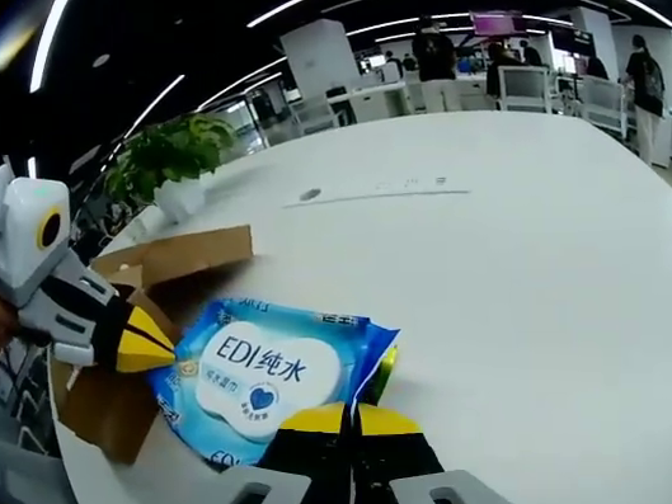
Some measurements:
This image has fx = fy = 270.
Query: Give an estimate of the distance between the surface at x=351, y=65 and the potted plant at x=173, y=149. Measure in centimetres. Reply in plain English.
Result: I'd say 514.7 cm.
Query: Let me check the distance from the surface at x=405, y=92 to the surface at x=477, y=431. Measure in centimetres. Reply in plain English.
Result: Roughly 309.2 cm in a straight line.
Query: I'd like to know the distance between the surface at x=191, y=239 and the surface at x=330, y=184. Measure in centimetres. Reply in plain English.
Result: Best guess: 27.8 cm.
